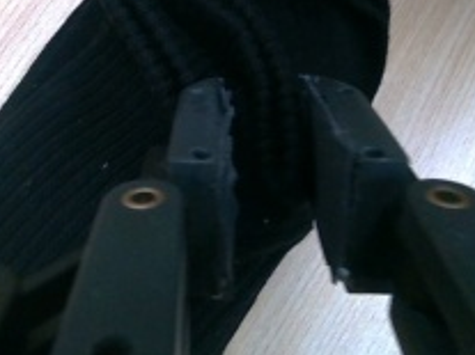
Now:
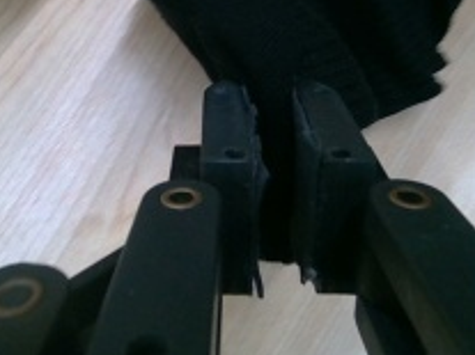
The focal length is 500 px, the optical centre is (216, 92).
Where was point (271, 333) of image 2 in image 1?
out of view
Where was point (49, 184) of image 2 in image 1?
out of view
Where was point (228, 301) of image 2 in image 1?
out of view
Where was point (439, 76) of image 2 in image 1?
hidden
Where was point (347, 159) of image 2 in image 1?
on the gripper
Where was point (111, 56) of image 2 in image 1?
out of view
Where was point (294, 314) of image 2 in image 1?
out of view
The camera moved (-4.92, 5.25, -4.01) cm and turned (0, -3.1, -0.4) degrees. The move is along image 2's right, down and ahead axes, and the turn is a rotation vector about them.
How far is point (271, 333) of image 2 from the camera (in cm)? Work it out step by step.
In image 1: out of view, so can't triangulate
Depth ≈ 16.1 cm
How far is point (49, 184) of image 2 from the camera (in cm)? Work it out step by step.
In image 1: out of view, so can't triangulate
Depth ≈ 16.4 cm
